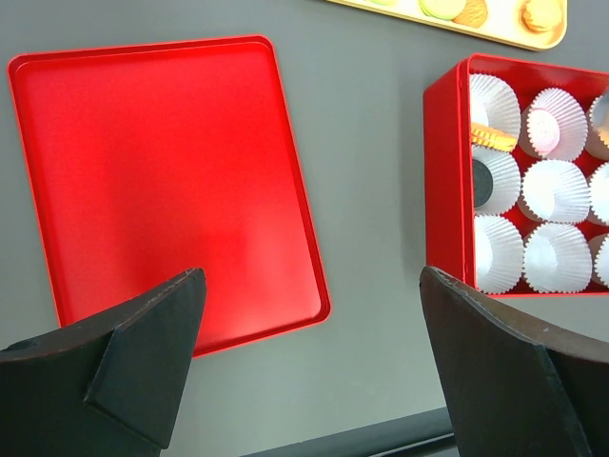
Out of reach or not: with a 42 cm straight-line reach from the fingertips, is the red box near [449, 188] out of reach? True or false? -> False.
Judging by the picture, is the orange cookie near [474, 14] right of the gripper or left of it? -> right
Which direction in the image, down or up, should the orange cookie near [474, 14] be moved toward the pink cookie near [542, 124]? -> down
